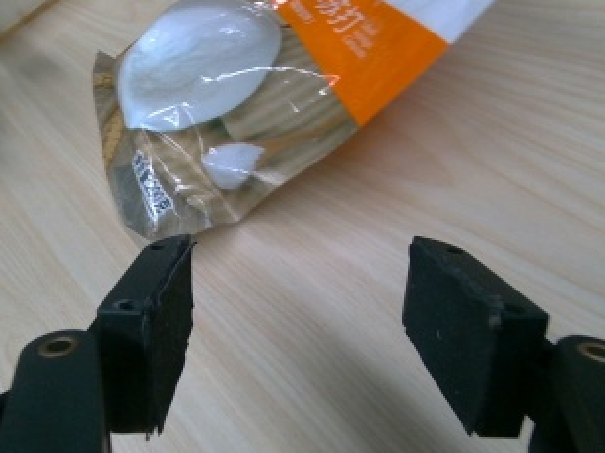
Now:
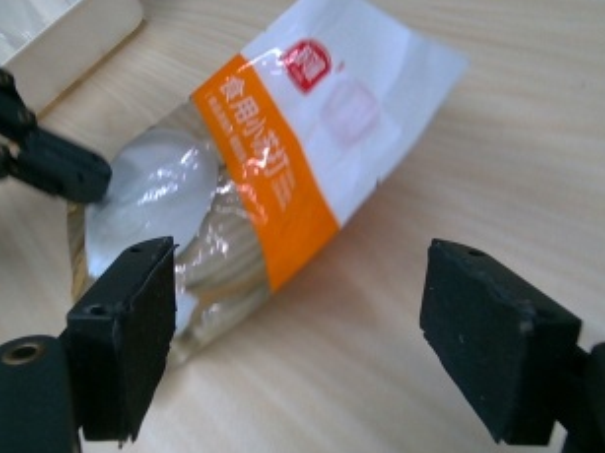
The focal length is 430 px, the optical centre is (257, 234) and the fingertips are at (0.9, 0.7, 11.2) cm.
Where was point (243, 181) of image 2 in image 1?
[310, 38]
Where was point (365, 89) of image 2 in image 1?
out of view
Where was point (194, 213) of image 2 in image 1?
[253, 71]
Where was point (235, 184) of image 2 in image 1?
[300, 41]
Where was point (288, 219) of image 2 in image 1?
[369, 63]
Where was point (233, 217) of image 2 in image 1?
[300, 71]
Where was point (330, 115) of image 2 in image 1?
out of view
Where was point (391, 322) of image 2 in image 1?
[468, 180]
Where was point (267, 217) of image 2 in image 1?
[340, 68]
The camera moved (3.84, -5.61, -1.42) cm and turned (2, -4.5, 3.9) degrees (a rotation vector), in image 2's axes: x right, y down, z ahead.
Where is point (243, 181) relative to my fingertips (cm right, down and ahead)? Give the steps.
In image 1: (310, 38)
Lens distortion: small
Without the rotation = (310, 38) rotated by (-2, 4.5, -3.9) degrees = (331, 49)
Parallax in y = 49 - 181 = -132 px
Pixels from centre = 49 - 234 = -185 px
Depth = (focal length × move down - pixels from centre × move ahead) / parallax = (430 × (-5.61) - (-185) × (-1.42)) / (-132) = (-2412.3 - 262.7) / (-132) = -2675 / (-132) = 20.3 cm
Right of the camera = (x - centre x) × depth / focal length = (243 - 257) × 20.3 / 430 = -0.7 cm
Down from the camera = (y - centre y) × depth / focal length = (181 - 234) × 20.3 / 430 = -2.5 cm
From the fingertips = (right, down, depth) - fingertips = (-0.7, -2.5, 20.3) - (0.9, 0.7, 11.2) = (-1.6, -3.2, 9.1) cm
Between the fingers? no
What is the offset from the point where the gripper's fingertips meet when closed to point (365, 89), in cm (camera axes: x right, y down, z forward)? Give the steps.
In image 1: out of view, so can't triangulate
Estimated depth ≈ 18.2 cm
Right of the camera = (x - centre x) × depth / focal length = (365 - 257) × 18.2 / 430 = 4.6 cm
Down from the camera = (y - centre y) × depth / focal length = (89 - 234) × 18.2 / 430 = -6.1 cm
From the fingertips = (right, down, depth) - fingertips = (4.6, -6.1, 18.2) - (0.9, 0.7, 11.2) = (3.7, -6.8, 7.0) cm
Between the fingers? no
